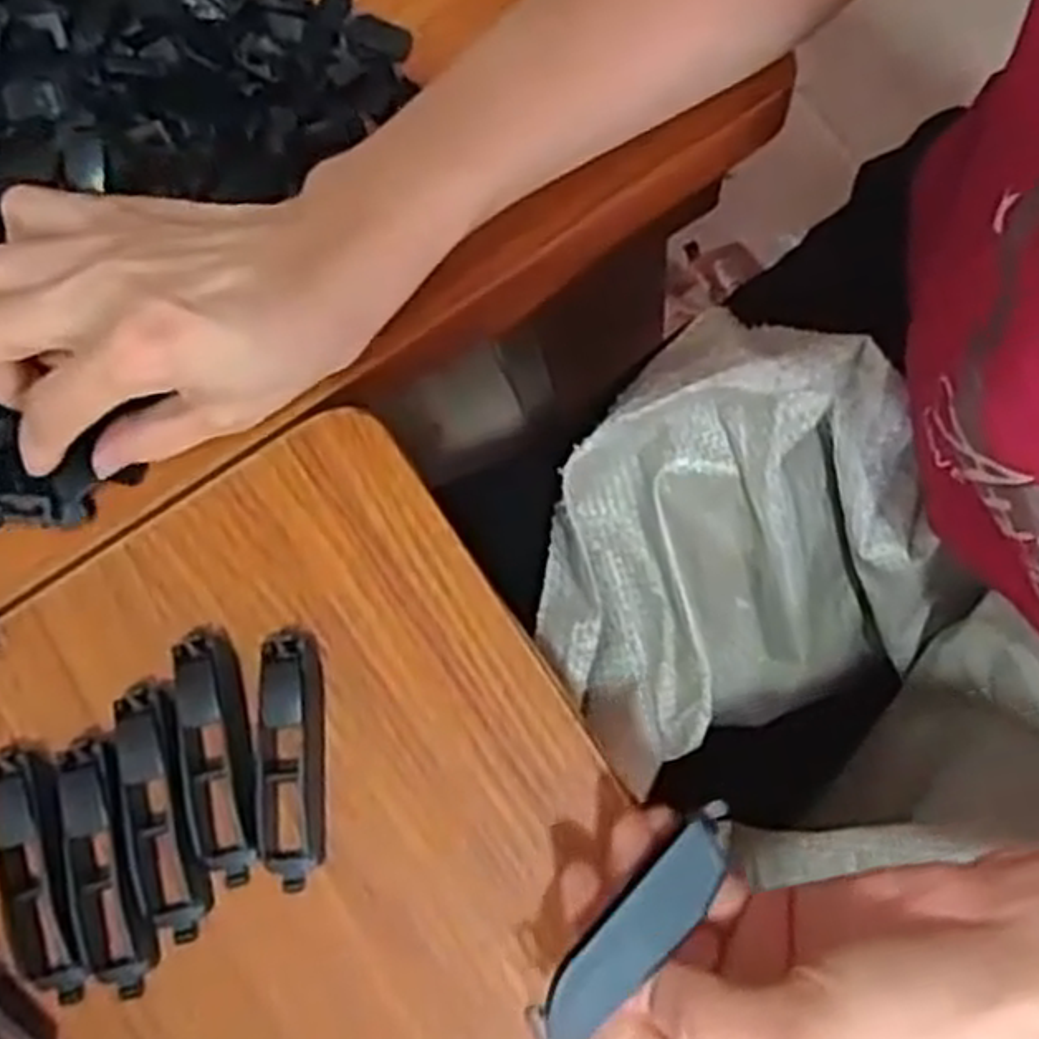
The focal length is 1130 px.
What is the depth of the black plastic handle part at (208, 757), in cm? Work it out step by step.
Edges: (201, 629), (231, 887)
Real size ≈ 8.2 cm
Size in pixels = √((231 − 201)² + (887 − 629)²) = 260 px
Depth = focal length × real size / size in pixels = 1130 × 8.2 / 260 = 35.6 cm
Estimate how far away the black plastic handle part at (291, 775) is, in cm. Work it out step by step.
Edges: (291, 628), (294, 891)
Real size ≈ 8.3 cm
Size in pixels = √((294 − 291)² + (891 − 628)²) = 263 px
Depth = focal length × real size / size in pixels = 1130 × 8.3 / 263 = 35.7 cm
